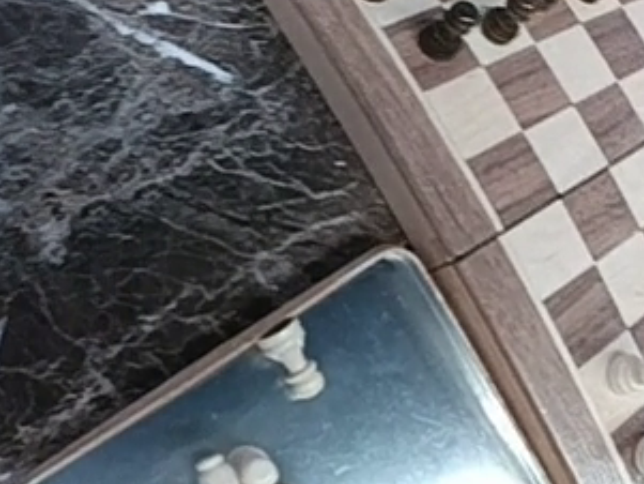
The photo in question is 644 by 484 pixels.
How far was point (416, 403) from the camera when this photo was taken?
26.8 centimetres

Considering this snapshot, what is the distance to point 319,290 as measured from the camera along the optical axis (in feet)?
0.839

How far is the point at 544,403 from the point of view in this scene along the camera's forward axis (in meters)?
0.256

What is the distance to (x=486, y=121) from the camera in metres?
0.274

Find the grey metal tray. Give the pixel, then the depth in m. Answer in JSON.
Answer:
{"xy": [416, 405], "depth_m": 0.267}

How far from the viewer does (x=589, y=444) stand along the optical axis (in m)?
0.259

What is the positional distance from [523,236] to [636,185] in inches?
2.55

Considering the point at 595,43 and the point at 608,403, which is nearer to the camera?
the point at 608,403

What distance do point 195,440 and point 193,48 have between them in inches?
5.79

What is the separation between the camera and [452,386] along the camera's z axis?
0.894 ft

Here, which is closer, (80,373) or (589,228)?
(80,373)

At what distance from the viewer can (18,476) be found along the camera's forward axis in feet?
0.739

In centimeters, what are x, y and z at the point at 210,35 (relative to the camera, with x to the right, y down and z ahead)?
(-4.3, -8.1, 27.9)

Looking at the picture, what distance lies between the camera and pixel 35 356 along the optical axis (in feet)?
0.773

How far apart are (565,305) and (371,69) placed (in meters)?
0.113

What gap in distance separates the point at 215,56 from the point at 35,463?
0.164 meters

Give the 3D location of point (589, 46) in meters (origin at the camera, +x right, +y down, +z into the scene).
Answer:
(0.115, -0.087, 0.299)

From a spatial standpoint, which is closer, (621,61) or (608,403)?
(608,403)
